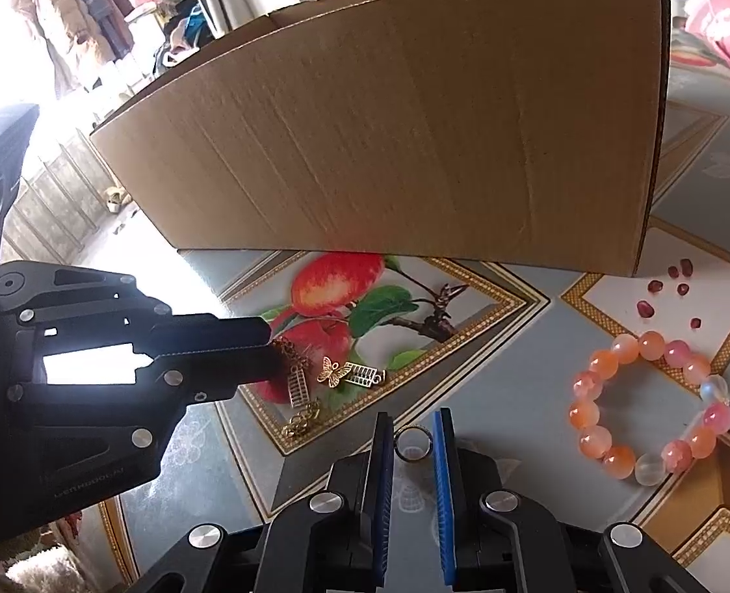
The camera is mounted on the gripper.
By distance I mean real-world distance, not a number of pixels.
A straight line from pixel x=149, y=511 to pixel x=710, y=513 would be 215 mm long.
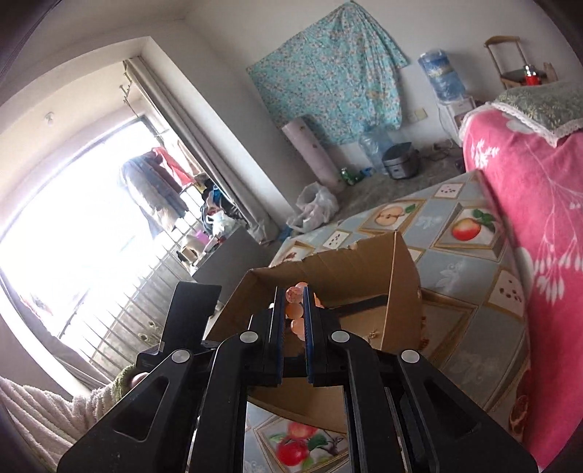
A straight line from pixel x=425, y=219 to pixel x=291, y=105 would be 1852 mm long.
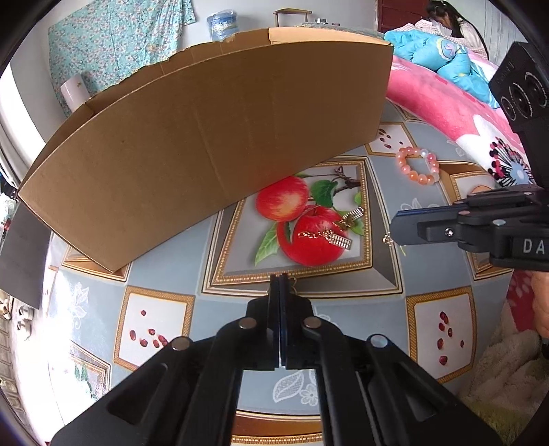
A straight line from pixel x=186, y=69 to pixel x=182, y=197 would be 84 mm long.
